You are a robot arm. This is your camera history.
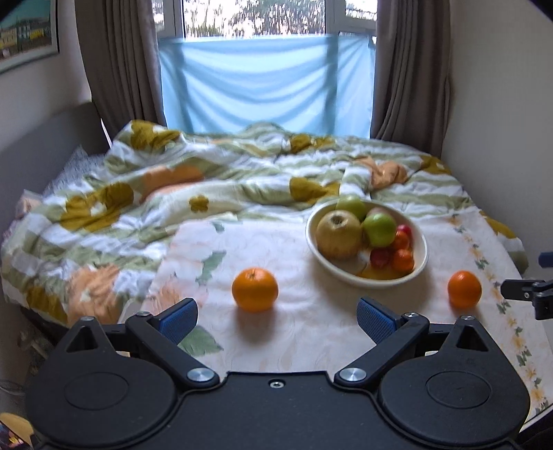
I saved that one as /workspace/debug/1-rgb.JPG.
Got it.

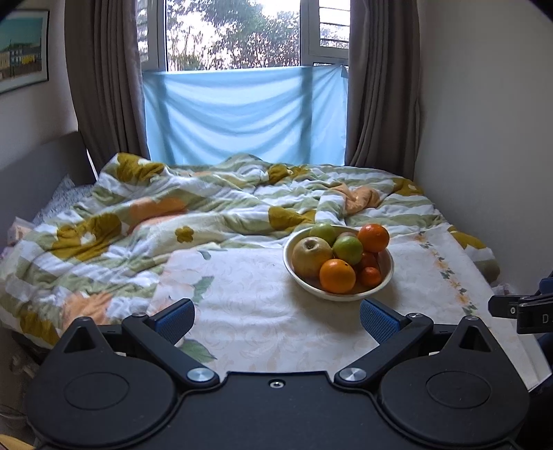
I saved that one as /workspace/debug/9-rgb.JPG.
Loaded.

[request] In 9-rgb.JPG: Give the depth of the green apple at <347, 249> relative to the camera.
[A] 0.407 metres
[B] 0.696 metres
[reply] [A]
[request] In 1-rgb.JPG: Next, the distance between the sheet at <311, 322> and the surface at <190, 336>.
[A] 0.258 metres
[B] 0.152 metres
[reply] [B]
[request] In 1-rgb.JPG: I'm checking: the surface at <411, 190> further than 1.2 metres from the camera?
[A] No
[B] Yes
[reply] [A]
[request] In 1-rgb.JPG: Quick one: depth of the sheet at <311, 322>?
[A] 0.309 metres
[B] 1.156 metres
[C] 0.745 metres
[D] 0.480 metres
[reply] [A]
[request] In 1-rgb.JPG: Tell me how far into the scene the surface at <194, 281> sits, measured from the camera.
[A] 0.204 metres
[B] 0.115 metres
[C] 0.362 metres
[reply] [C]
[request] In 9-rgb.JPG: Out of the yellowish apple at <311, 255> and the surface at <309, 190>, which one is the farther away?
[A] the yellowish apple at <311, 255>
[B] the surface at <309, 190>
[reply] [B]
